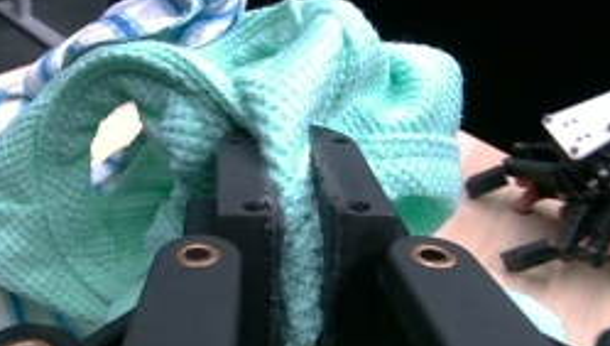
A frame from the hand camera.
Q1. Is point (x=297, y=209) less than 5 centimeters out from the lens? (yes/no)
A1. No

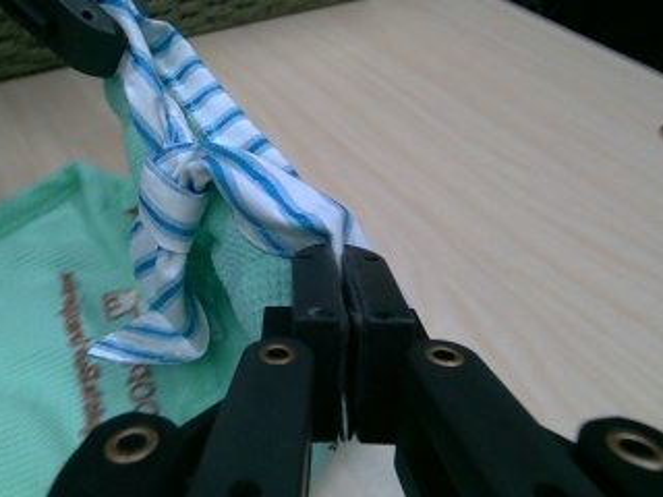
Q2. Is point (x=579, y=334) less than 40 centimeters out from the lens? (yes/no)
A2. Yes

